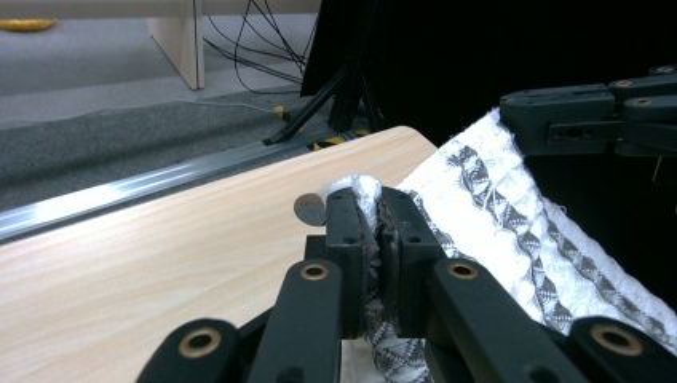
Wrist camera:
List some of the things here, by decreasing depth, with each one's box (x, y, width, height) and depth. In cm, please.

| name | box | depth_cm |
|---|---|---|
| yellow object | [0, 19, 56, 13] | 151.6 |
| black tripod stand | [263, 0, 123, 145] | 136.8 |

